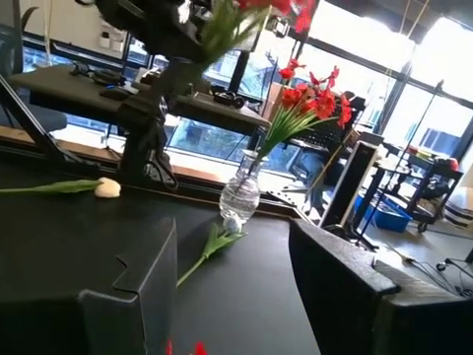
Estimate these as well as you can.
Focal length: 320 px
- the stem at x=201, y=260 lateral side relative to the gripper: left
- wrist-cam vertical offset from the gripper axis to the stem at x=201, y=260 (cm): down: 21.2
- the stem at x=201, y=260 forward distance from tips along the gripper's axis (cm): 28.7
